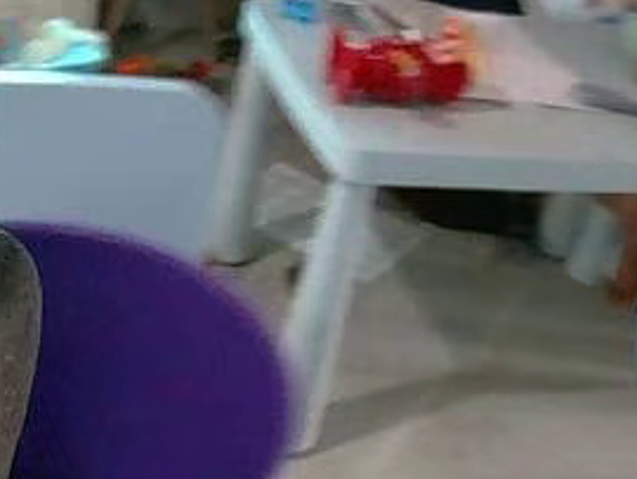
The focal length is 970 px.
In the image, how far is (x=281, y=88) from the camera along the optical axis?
1.20 m

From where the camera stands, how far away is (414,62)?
1.11 metres

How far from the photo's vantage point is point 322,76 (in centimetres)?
117.4

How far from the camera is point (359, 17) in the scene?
130.9 centimetres

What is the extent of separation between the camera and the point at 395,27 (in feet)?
4.23

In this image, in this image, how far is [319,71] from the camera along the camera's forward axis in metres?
1.18

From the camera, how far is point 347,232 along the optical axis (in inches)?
42.92

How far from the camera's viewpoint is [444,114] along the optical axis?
3.748 ft

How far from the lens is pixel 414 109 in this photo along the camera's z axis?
1137mm
